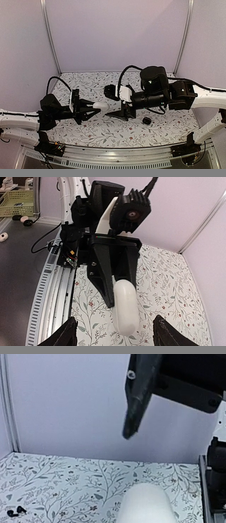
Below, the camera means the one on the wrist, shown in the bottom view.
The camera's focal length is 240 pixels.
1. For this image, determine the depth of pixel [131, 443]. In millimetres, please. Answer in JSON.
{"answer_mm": 827}
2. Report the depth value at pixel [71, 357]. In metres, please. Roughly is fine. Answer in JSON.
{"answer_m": 0.78}
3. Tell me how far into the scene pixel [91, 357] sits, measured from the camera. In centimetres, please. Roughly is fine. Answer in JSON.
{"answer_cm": 76}
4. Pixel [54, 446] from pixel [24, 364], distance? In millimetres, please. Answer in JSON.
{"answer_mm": 329}
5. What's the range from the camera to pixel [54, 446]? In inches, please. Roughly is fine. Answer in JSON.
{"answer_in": 36}
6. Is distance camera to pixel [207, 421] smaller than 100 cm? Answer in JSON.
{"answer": true}
